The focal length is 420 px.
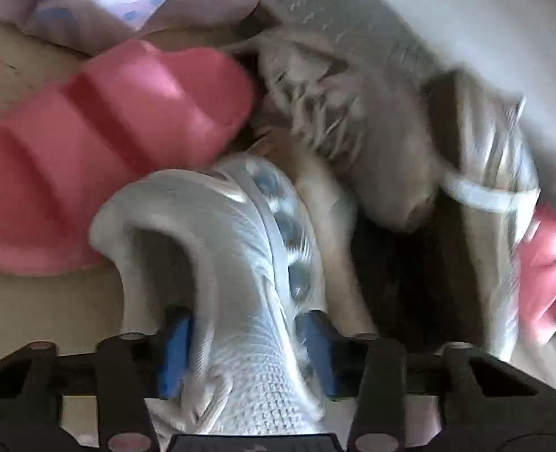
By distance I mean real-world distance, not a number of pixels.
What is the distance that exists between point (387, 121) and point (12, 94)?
0.268 metres

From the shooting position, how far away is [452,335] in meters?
0.284

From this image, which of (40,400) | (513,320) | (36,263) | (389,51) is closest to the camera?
(40,400)

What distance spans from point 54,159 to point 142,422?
0.187m

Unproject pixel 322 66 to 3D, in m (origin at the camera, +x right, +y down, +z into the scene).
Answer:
(0.036, -0.126, 0.314)

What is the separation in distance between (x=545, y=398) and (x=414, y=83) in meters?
0.274

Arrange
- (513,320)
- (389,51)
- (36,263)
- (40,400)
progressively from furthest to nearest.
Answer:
(389,51)
(513,320)
(36,263)
(40,400)

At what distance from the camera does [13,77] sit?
0.805ft

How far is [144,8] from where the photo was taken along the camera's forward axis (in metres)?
0.253

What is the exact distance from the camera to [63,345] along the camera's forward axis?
20.5 centimetres

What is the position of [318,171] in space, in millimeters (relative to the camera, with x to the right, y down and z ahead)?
(28, -38, 287)

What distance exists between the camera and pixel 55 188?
20.2 centimetres

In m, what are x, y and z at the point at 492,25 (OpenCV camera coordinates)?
(0.351, -0.320, 0.558)

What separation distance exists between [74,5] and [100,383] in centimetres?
26.8

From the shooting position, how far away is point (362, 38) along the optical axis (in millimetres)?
475

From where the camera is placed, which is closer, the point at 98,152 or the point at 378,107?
the point at 98,152

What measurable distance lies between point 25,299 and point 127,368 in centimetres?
16.8

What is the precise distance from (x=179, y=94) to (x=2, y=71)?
0.149 meters

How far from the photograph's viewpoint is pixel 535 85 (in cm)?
58.5

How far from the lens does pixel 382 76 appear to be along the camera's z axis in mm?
296

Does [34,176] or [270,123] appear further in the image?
[270,123]

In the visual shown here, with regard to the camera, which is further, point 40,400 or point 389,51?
point 389,51

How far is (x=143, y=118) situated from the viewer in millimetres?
221
